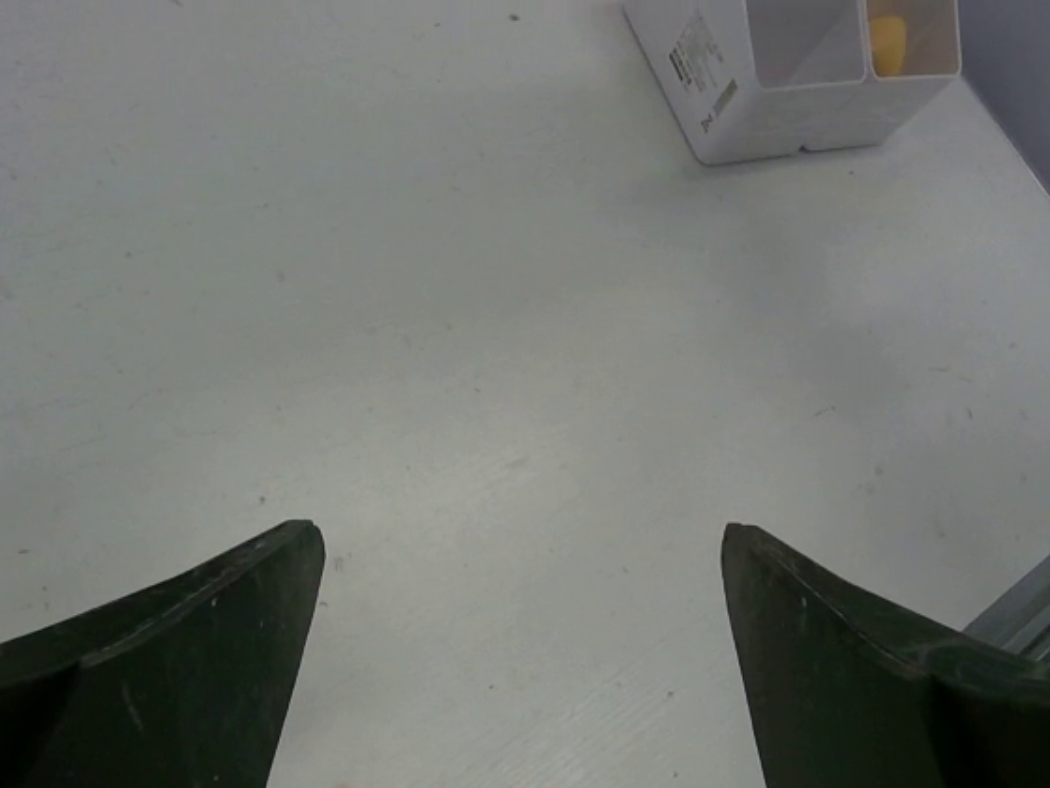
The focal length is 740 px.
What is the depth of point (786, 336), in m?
0.470
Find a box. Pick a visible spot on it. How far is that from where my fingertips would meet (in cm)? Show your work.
Where the fingertips would meet: at (518, 540), depth ≈ 14.9 cm
Box: at (739, 102), depth ≈ 44.5 cm
Forward = object depth − fingertip depth = 44.5 − 14.9 = 29.6 cm
Right of the fingertips ≈ 12.4 cm
Down from the fingertips ≈ -23.3 cm
Distance = √(forward² + right² + down²) = √(29.6² + 12.4² + (-23.3)²) = 39.7 cm
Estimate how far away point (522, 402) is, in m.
0.395
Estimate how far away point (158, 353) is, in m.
0.343
